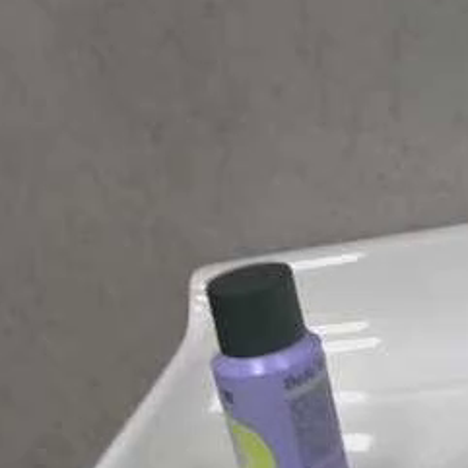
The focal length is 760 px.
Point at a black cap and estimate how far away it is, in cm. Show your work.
Location: (257, 311)
Edge pixels: (214, 319), (298, 300)
Apparent size = √((298 − 214)² + (319 − 300)²) = 86 px
Real size ≈ 3.1 cm
Distance from the camera = focal length × real size ÷ apparent size = 760 × 3.1 ÷ 86 = 27.4 cm
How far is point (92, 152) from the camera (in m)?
0.48
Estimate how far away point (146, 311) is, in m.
0.52
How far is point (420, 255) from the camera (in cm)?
44.8
